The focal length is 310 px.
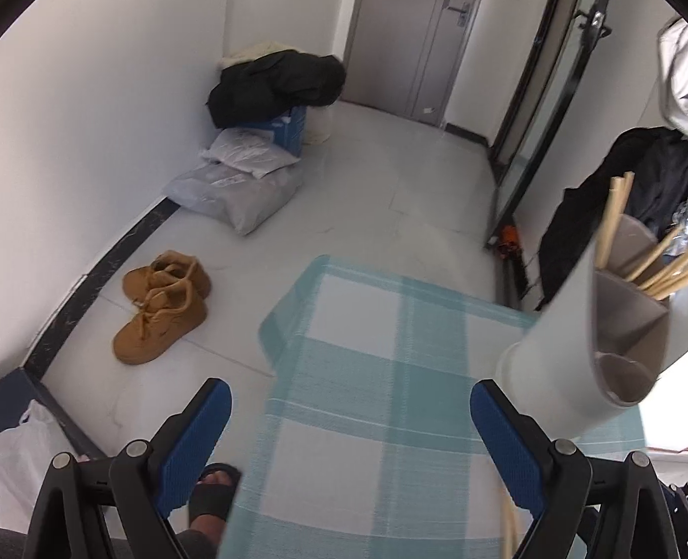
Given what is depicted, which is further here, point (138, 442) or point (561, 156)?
point (561, 156)

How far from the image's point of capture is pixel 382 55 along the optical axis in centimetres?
186.1

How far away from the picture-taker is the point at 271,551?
0.427 feet

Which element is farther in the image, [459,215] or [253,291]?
[459,215]

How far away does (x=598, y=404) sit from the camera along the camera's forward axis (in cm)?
13.7

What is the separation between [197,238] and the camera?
2.950 feet

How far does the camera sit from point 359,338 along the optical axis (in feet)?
0.83

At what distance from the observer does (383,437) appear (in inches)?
7.85

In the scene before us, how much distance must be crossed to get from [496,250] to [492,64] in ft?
5.36

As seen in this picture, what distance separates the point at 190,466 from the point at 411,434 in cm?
17.8

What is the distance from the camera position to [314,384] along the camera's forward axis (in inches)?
8.61

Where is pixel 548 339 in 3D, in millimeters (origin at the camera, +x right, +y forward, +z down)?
(145, 181, 40)

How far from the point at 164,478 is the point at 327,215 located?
3.462ft

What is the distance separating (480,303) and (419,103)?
89.67 inches

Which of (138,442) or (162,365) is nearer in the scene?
(138,442)

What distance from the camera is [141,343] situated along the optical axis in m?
0.57

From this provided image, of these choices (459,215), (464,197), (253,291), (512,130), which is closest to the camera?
(253,291)

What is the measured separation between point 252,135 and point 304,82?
28.5 centimetres

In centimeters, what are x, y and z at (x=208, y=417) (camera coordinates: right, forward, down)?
(-4.3, 8.4, 4.3)

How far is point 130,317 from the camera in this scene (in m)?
0.67

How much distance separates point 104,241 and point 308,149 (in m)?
1.04

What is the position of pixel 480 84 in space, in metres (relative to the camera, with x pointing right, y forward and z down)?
(0.987, 1.781, -1.460)

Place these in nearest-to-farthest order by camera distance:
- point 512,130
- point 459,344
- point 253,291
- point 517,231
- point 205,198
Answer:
1. point 459,344
2. point 253,291
3. point 205,198
4. point 517,231
5. point 512,130
